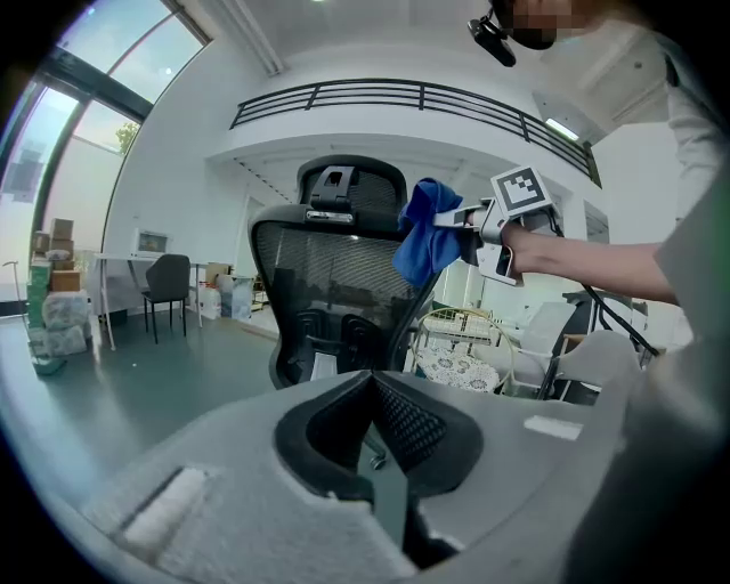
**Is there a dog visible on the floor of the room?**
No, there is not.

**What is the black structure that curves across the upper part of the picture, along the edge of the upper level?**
It is a metal railing.

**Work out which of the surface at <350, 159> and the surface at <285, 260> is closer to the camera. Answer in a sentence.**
The surface at <350, 159> is nearer.

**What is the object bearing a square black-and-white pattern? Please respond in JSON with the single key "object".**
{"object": "fiducial marker"}

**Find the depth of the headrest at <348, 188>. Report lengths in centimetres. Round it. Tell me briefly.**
Around 30 centimetres.

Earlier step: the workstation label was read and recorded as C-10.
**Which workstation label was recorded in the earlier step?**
C-10

